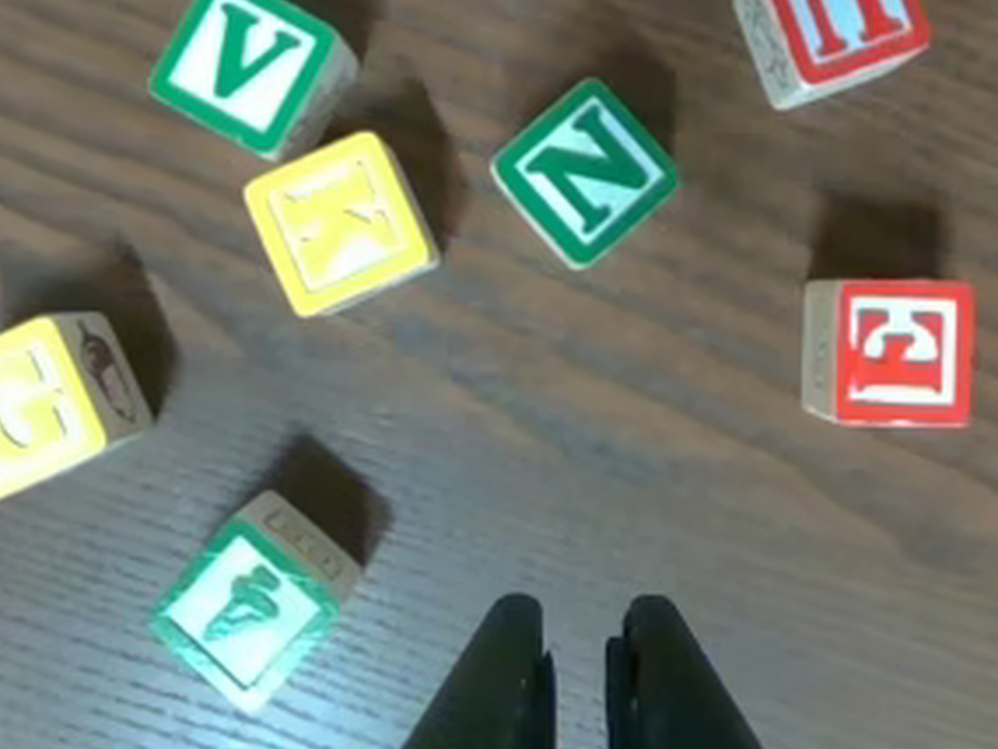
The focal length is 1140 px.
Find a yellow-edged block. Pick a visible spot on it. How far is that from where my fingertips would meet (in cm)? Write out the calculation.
Where the fingertips would meet: pixel (560, 662), depth ≈ 9.5 cm
Yellow-edged block: pixel (334, 208), depth ≈ 23.4 cm
Ahead = object depth − fingertip depth = 23.4 − 9.5 = 13.9 cm
Right of the fingertips ≈ -4.8 cm
Down from the fingertips ≈ -4.4 cm
Total distance = √(ahead² + right² + down²) = √(13.9² + (-4.8)² + (-4.4)²) = 15.3 cm
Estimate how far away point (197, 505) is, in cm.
26.1
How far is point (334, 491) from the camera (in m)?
0.263
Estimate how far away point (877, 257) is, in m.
0.268
